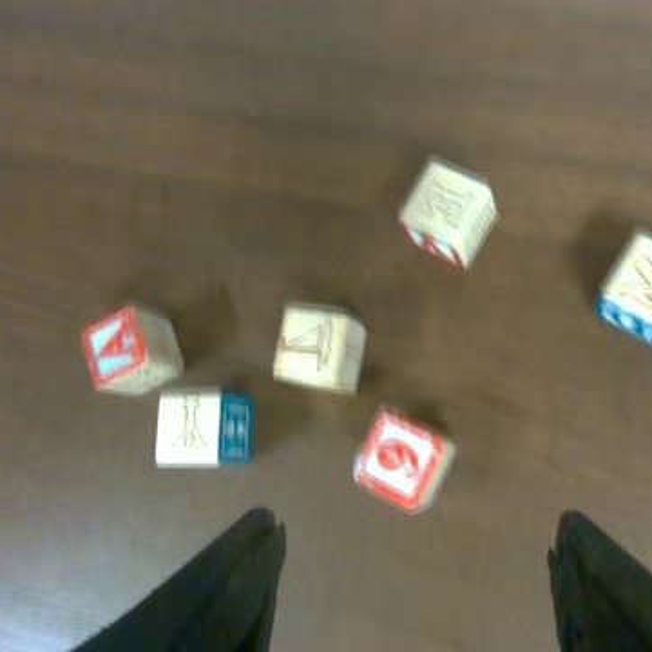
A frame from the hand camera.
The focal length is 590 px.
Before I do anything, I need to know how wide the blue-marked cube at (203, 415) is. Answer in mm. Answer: I'd estimate 41 millimeters.
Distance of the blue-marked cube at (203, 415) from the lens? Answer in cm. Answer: I'd estimate 25 centimeters.
